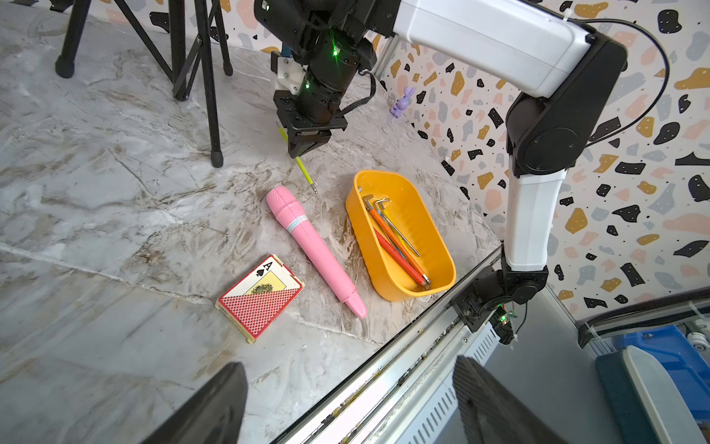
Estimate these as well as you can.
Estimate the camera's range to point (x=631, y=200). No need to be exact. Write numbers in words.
Fifty-eight centimetres
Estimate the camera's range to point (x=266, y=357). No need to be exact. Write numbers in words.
Thirty centimetres
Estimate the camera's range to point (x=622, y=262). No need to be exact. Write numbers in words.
Sixty-two centimetres
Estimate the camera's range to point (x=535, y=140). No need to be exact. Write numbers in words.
Twenty-nine centimetres
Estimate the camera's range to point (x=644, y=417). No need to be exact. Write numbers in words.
Fifty-two centimetres
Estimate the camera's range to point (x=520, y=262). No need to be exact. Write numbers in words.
Forty-four centimetres
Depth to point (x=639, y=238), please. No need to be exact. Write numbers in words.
Fifty-nine centimetres
